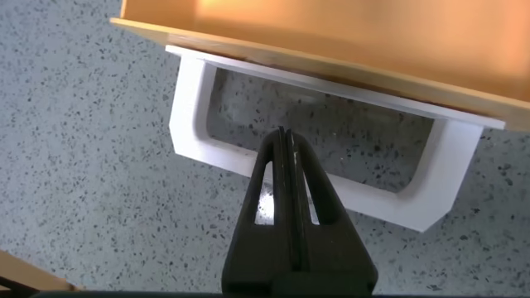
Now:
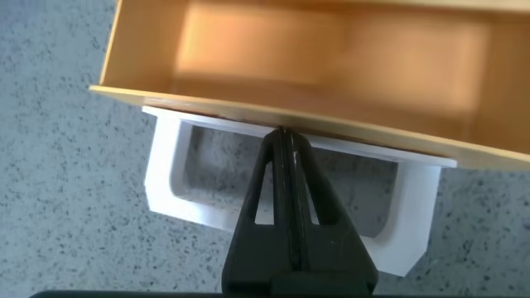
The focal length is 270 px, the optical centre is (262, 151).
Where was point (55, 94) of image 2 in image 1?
out of view
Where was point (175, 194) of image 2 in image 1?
moved
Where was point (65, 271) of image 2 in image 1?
[105, 77]
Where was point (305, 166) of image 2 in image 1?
on the gripper
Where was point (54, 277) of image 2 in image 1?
[95, 83]
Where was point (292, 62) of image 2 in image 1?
out of view
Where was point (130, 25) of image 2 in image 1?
out of view
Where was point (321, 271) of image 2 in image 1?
on the gripper
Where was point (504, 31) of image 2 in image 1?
out of view
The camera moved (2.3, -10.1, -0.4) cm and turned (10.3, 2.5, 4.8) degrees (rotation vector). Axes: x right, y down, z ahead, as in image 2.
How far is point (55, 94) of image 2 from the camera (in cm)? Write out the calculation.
In image 1: out of view, so can't triangulate
Estimated depth: about 21.8 cm
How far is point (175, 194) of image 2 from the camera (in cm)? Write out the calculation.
In image 1: it moved, so can't triangulate
Estimated depth: about 15.1 cm
